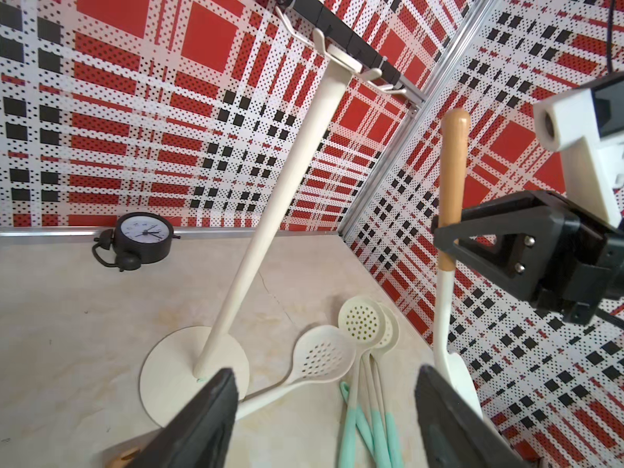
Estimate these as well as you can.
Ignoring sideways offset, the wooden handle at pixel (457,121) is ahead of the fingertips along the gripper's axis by 0.142 m.
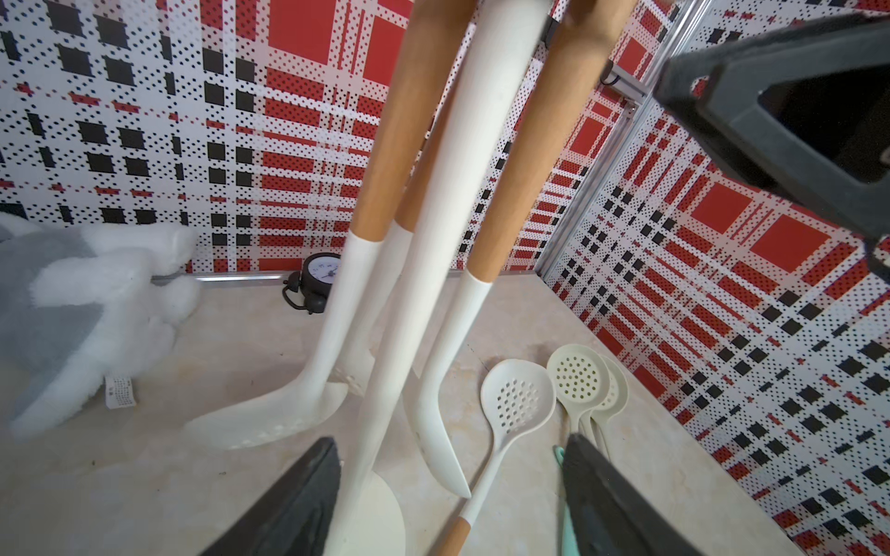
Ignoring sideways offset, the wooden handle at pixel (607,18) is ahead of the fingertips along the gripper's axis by 0.065 m.
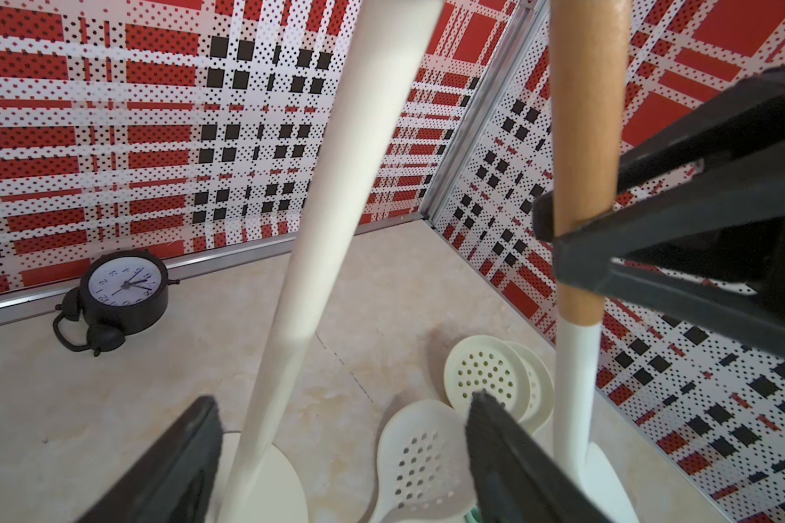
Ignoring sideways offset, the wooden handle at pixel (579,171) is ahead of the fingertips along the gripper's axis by 0.040 m.
